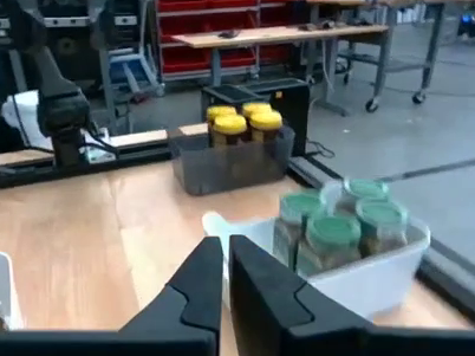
What gripper opening do I need for the yellow-lidded jar @ (229, 124) in cm? Just the number. -> 5.1
Report the depth value at the yellow-lidded jar @ (229, 124). [cm] Just the number. -> 58.9
